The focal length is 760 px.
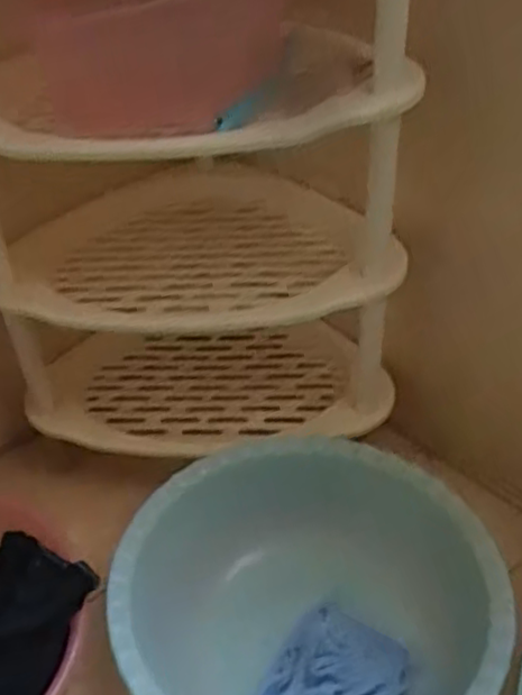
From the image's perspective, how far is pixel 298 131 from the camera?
2.210 feet

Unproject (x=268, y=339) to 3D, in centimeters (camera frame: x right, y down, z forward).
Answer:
(1.0, -1.0, 107.4)

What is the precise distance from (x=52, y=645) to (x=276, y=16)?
0.645 meters

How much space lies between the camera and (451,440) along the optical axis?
0.988 m

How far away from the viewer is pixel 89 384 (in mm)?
1047

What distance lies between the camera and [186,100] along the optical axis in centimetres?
91.9

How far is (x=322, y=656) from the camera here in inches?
28.41

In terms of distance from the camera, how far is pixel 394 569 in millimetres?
841

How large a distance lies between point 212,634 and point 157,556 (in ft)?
0.330

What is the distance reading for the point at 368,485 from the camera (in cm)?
87.0

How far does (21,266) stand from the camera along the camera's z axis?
94.5 centimetres

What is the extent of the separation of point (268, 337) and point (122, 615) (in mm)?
479

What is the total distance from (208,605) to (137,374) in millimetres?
366

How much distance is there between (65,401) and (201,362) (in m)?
0.197

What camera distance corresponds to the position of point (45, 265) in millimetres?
1014

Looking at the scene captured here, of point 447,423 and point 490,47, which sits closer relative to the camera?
point 490,47

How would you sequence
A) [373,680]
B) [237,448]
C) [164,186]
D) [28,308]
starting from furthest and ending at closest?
1. [164,186]
2. [237,448]
3. [28,308]
4. [373,680]

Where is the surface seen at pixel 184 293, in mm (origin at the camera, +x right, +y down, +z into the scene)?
(-88, -61, 870)

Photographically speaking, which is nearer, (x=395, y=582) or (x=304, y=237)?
(x=395, y=582)

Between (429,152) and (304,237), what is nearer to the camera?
(429,152)

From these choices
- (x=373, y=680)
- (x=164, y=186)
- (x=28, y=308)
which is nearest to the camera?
(x=373, y=680)

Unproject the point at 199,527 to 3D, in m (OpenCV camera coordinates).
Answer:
(-0.070, 0.203, 0.845)

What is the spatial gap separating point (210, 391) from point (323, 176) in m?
0.318
